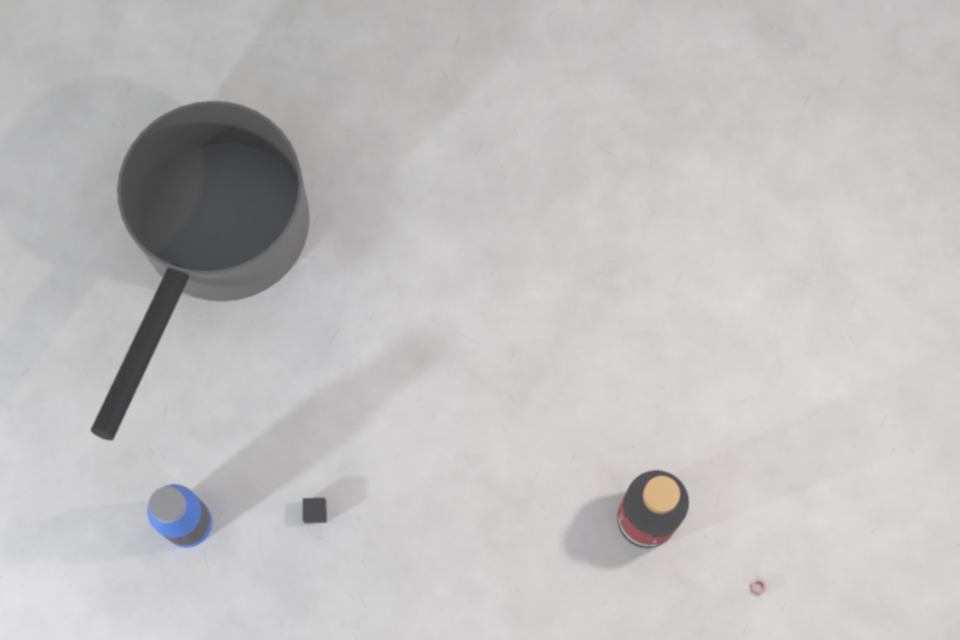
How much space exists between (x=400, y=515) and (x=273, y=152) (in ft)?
1.234

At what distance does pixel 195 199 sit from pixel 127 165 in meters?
0.097

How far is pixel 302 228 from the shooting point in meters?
1.558

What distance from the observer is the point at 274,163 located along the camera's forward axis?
1.615 meters

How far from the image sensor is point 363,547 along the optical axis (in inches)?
59.66

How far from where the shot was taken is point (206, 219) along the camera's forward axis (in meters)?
1.599

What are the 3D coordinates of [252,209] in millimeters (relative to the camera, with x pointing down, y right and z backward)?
(-108, -222, -1602)

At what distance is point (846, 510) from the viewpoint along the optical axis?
1524mm

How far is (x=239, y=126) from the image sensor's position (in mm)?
1577

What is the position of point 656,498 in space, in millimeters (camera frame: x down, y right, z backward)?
(151, 150, -1394)

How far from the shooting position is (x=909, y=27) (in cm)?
165.9

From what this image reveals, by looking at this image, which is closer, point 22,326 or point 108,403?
point 108,403

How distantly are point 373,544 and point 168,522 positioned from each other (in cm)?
19.7

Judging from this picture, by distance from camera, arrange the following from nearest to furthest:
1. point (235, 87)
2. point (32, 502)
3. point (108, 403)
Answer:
point (108, 403)
point (32, 502)
point (235, 87)

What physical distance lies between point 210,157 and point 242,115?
0.085 m

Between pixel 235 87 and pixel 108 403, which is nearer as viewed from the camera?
pixel 108 403

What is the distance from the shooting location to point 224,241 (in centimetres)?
159.3

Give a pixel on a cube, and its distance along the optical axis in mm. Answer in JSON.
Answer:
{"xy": [314, 510], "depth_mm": 1504}
